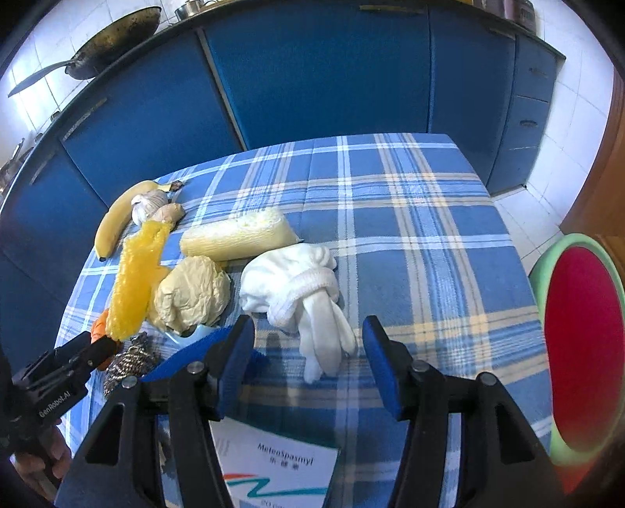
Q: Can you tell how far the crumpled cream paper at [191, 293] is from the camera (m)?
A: 0.139 meters
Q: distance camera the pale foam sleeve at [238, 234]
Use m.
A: 0.148 meters
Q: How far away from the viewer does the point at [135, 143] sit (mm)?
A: 353 millimeters
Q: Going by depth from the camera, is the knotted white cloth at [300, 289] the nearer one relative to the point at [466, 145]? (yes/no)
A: Yes
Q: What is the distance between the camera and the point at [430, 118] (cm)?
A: 49.0 centimeters
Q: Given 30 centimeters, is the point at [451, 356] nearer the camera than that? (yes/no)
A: Yes
